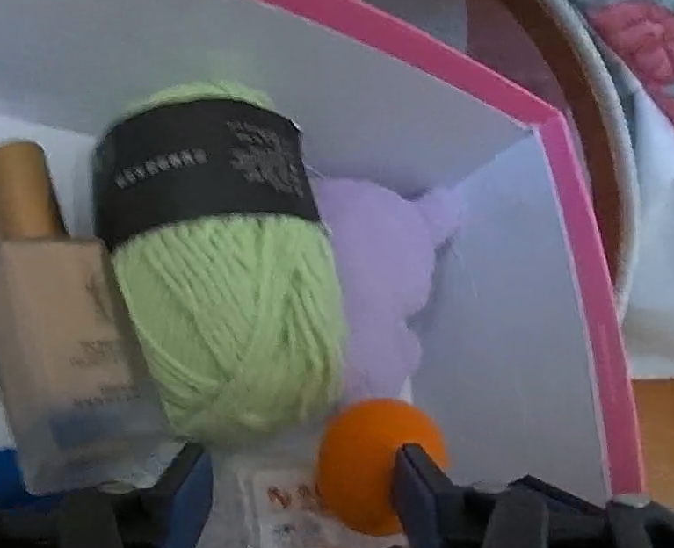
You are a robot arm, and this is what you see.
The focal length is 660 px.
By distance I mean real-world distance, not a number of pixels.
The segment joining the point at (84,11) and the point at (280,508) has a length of 16.3 cm.
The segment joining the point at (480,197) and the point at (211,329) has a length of 15.1 cm.
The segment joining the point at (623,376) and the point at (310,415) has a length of 10.6 cm.
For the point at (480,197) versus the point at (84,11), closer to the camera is the point at (84,11).
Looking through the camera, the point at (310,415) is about 19.8 cm away.
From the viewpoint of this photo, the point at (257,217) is 18.5 cm away.
